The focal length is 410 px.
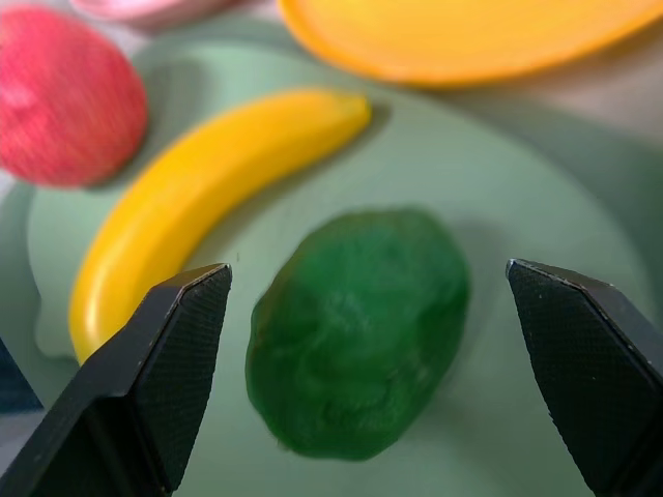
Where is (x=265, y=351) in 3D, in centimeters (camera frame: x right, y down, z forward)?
(-1.4, 2.5, 9.8)

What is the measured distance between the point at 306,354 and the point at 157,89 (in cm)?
18.6

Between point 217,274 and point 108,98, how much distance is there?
0.134 meters

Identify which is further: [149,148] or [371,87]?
[149,148]

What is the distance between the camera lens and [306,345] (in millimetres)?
96

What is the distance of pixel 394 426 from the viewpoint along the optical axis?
0.095m

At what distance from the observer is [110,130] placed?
7.27 inches

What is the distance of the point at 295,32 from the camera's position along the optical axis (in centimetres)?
18.3

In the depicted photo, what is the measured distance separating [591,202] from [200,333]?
0.122 m

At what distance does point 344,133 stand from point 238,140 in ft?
0.136

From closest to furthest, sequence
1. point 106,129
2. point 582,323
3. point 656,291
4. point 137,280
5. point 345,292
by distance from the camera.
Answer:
point 582,323, point 345,292, point 656,291, point 137,280, point 106,129

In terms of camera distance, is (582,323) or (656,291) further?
(656,291)

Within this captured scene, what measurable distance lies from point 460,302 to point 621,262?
0.174 feet

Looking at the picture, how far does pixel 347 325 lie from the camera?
94 mm

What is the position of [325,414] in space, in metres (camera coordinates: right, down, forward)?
(0.000, 0.038, 0.093)

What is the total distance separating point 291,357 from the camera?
0.097 metres

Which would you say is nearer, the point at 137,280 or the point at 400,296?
the point at 400,296

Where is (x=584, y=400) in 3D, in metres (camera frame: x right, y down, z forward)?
(0.046, 0.027, 0.072)

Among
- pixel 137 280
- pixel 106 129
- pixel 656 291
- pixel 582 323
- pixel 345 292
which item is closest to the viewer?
pixel 582 323

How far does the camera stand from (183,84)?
213 millimetres

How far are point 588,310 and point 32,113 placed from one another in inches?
7.87

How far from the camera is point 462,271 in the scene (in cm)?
10.7

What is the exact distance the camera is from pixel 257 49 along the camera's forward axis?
20.4 cm
